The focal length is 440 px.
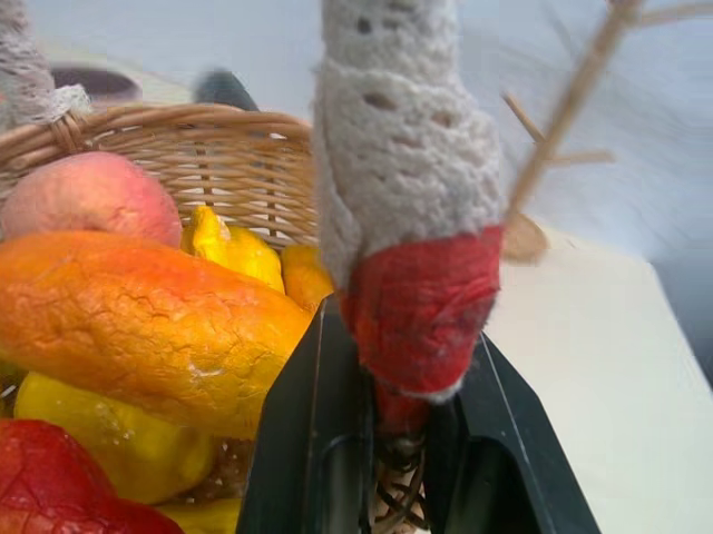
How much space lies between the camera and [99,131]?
0.20 metres

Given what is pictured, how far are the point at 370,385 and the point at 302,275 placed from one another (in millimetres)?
160

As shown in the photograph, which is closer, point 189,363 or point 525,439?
point 525,439

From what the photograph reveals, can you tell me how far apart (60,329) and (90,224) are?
0.199ft

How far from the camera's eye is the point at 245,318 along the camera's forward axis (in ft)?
0.40

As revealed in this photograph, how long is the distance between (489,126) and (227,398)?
9.4 centimetres

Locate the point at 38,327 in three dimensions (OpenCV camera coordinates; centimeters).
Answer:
(-7.9, 1.5, 10.9)

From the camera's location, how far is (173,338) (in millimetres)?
111

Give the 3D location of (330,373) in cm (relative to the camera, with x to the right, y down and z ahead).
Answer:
(-0.3, 1.6, 6.6)

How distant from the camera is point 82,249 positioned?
12.0 centimetres

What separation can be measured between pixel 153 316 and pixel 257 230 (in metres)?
0.13

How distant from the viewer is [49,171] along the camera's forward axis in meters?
0.16

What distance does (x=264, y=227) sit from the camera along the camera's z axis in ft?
0.79

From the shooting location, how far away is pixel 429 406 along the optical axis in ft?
0.21

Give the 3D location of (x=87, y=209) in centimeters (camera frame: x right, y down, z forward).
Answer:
(-9.5, -2.1, 15.8)

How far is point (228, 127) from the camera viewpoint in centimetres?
21.4

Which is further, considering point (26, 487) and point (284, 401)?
point (26, 487)

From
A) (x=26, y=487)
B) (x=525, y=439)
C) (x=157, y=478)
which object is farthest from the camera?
(x=157, y=478)

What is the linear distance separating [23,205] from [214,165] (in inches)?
3.45

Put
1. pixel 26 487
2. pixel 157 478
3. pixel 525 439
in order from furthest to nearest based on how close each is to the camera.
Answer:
pixel 157 478 > pixel 26 487 > pixel 525 439

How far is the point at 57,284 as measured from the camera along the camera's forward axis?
0.11 m
